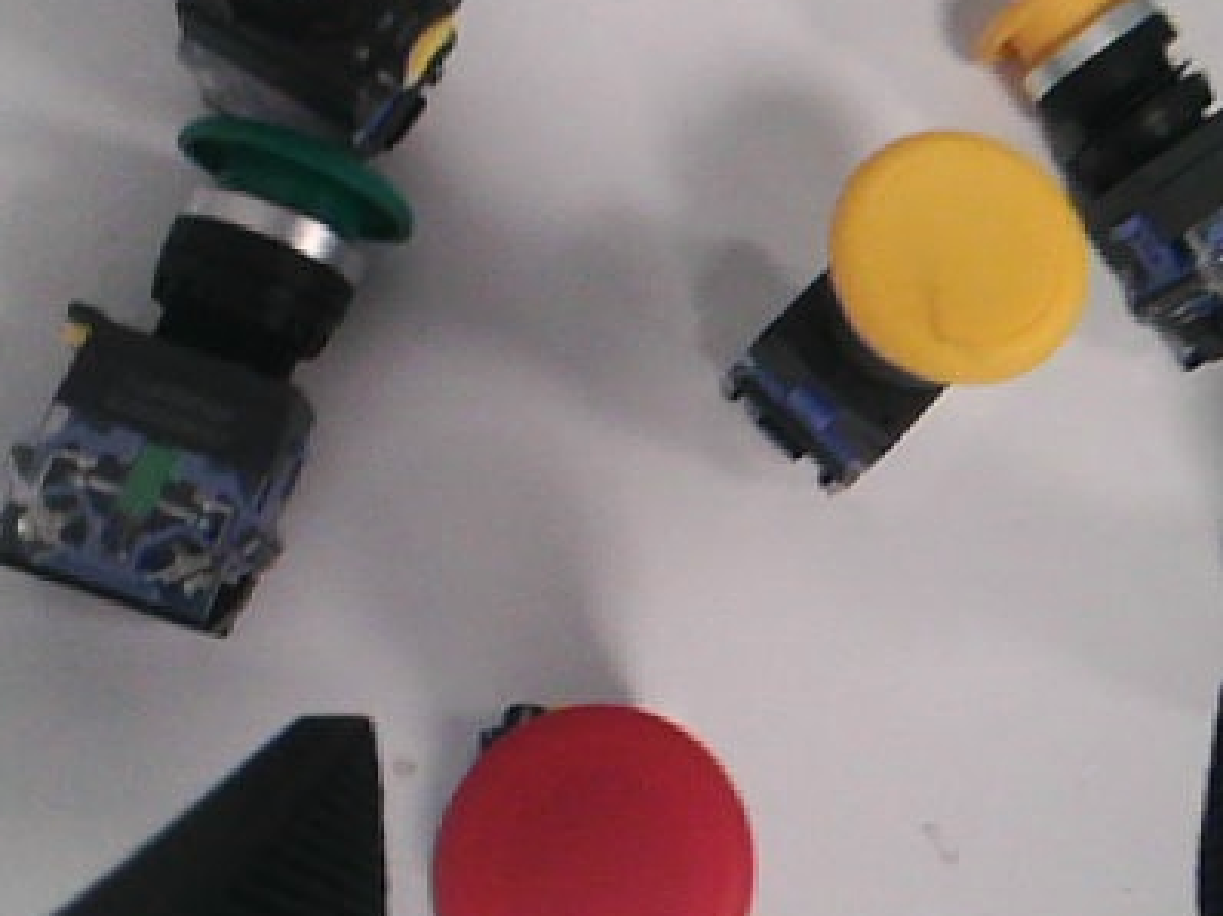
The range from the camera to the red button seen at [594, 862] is 7.6 inches.
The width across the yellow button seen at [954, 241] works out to 1.5 inches.
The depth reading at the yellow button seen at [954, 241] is 8.5 inches.
